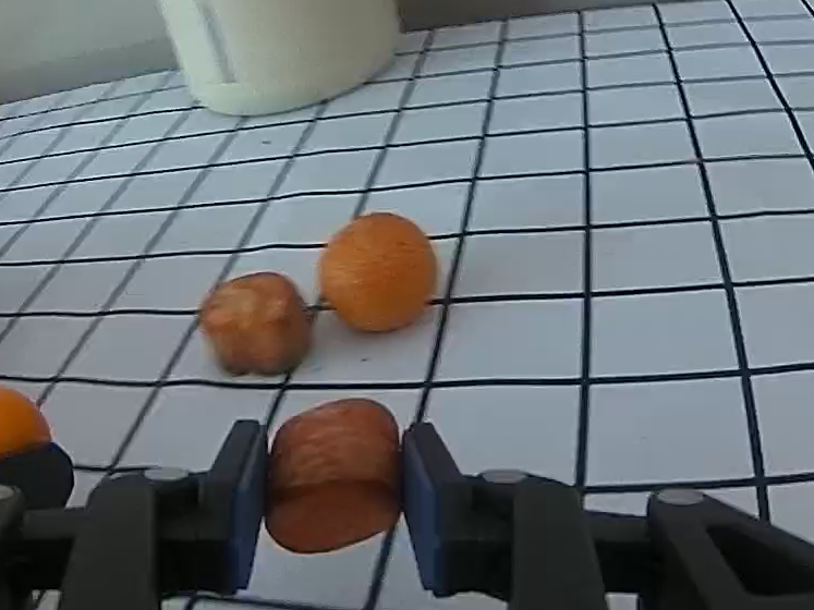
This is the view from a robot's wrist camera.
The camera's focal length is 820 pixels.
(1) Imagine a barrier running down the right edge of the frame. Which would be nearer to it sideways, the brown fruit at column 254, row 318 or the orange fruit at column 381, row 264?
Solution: The orange fruit.
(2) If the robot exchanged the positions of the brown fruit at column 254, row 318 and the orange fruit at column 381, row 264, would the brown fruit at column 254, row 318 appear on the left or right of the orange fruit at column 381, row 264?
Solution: Right.
